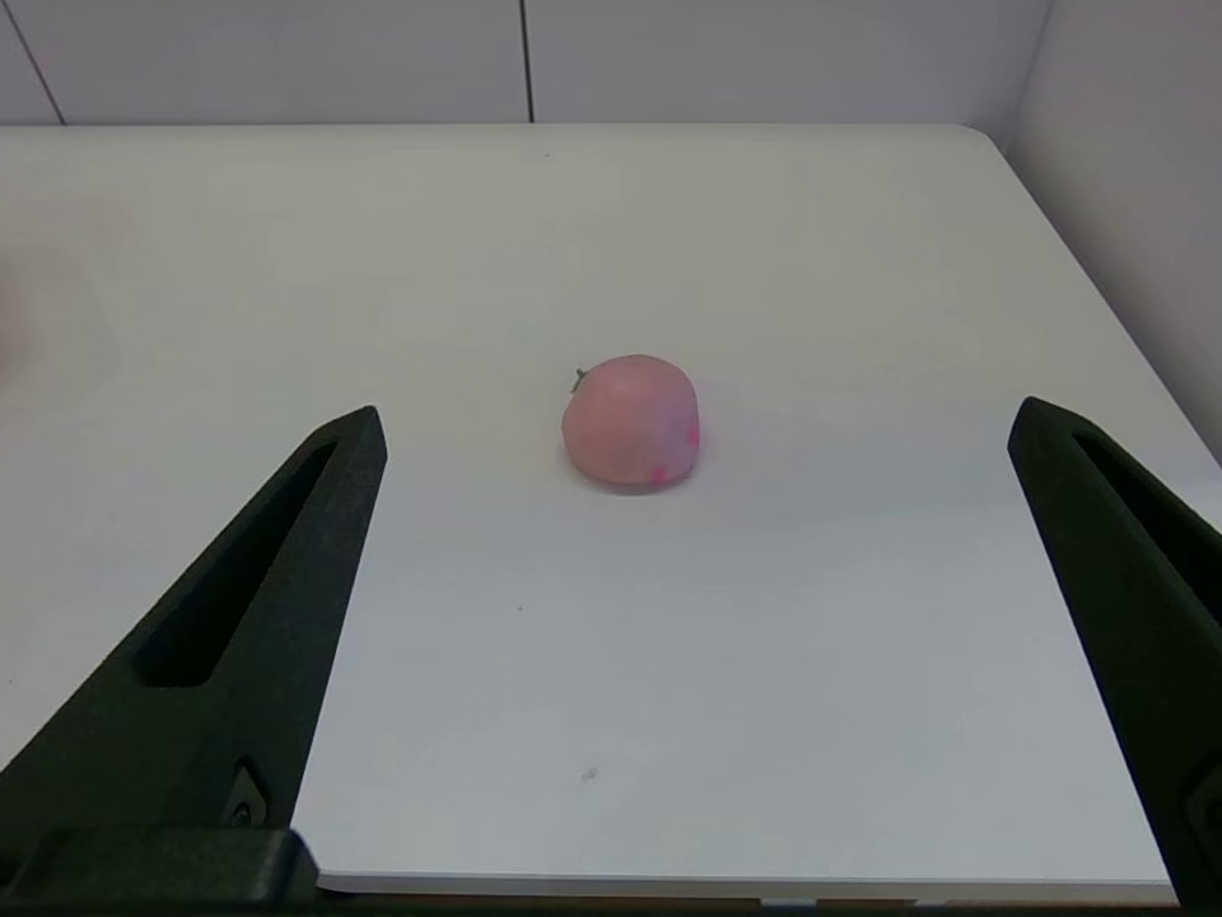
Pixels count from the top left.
Does the peach measure less than 10 cm from side to side?
Answer: yes
So how far away from us is the peach in this picture in cm?
Answer: approximately 33.9 cm
